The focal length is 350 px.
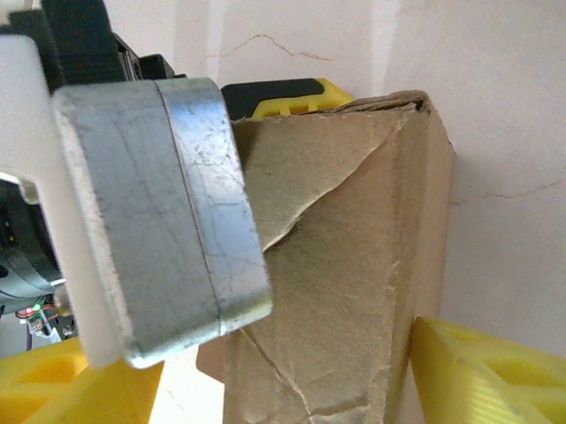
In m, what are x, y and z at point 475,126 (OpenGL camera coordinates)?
(0.106, 0.046, -0.188)

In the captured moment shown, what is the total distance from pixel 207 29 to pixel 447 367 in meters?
0.309

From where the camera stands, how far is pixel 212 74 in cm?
29.7

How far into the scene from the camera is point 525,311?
18.1cm

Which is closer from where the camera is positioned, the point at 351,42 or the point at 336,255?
the point at 336,255

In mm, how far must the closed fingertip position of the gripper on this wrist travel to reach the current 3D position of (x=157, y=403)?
365

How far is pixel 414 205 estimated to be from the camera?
0.076m

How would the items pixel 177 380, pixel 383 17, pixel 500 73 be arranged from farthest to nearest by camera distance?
pixel 177 380 > pixel 383 17 > pixel 500 73

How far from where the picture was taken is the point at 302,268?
8.1 cm

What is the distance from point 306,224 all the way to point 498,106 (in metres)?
0.160

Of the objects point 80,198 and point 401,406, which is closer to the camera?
point 80,198

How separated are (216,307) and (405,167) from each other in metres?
0.046

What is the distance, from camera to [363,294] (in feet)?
0.249

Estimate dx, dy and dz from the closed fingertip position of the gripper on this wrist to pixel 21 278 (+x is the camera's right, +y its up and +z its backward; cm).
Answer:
(-9.1, 1.1, -2.5)

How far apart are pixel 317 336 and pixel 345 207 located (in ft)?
0.103

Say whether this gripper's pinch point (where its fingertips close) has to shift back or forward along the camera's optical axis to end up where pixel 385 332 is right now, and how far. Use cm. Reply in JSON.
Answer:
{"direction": "back", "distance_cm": 1.9}

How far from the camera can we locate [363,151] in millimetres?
71

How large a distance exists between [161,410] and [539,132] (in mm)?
420

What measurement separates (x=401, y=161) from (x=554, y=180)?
15.0cm

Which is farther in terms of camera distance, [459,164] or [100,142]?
[459,164]

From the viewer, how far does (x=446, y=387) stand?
0.074m

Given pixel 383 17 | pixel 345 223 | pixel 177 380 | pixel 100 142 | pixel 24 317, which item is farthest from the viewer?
pixel 24 317

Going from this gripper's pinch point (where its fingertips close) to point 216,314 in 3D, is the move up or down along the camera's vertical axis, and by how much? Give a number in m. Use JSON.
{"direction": "up", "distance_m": 0.018}

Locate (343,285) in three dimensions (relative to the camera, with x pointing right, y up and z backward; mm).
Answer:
(14, -16, -77)

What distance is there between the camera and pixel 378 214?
2.84 inches

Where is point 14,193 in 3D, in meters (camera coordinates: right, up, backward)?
(-0.088, 0.006, -0.113)

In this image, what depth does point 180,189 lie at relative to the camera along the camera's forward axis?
5.2 centimetres
